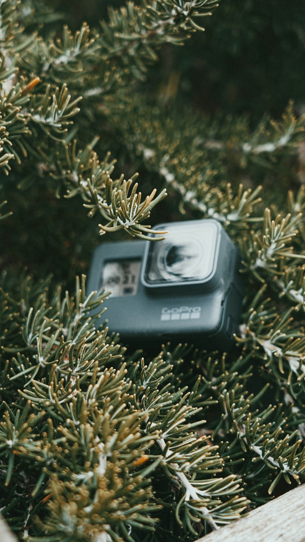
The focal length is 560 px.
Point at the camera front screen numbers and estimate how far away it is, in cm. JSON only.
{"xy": [121, 277], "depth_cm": 25.9}
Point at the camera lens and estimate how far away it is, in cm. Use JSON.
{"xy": [182, 254], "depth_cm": 24.3}
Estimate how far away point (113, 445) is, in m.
0.18
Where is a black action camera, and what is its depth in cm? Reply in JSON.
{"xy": [173, 286], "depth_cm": 23.5}
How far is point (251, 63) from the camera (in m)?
0.35
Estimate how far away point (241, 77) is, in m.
0.35
